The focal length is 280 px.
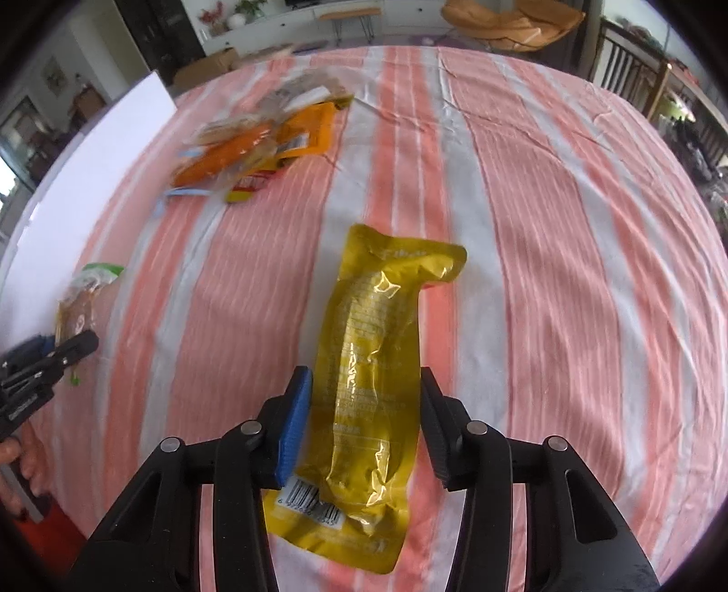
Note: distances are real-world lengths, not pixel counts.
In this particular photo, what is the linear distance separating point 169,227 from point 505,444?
26.4 centimetres

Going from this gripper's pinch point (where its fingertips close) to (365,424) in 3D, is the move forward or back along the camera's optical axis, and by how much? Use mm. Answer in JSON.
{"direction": "back", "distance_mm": 30}

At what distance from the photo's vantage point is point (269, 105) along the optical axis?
9.41 inches

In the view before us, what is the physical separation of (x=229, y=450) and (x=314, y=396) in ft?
0.160

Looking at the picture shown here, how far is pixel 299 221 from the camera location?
0.171m

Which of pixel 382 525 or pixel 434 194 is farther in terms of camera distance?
pixel 434 194

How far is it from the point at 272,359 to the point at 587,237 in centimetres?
21.2

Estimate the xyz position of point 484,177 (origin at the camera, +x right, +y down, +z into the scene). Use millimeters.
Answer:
(85, -86, 166)

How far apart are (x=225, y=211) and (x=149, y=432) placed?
0.547 feet

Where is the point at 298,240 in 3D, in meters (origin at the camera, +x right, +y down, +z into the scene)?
(-0.037, -0.038, 0.165)

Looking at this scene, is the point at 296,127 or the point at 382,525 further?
the point at 296,127

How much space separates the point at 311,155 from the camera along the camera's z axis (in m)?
0.196

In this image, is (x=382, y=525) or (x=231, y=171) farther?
(x=231, y=171)

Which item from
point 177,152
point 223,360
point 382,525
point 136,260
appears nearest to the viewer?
point 382,525

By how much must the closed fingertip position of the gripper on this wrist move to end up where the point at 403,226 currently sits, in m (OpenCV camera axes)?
(0.024, -0.081, 0.029)

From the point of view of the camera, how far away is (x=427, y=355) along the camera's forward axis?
5.09 inches

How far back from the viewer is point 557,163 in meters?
0.165

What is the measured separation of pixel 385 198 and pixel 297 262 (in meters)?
0.068

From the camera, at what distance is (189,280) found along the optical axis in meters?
0.167

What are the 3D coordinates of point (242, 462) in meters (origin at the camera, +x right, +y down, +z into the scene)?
(-0.031, 0.042, 0.061)

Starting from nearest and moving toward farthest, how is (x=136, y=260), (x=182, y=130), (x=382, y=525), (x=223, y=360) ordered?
(x=382, y=525) < (x=223, y=360) < (x=136, y=260) < (x=182, y=130)

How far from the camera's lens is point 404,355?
0.111m

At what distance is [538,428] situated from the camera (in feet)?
0.349

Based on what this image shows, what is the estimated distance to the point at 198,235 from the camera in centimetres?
18.2

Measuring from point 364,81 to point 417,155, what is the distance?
6.20 inches

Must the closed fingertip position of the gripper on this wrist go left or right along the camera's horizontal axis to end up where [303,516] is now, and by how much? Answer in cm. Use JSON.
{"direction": "left", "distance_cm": 2.4}

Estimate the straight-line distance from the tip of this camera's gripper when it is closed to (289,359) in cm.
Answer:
3.9
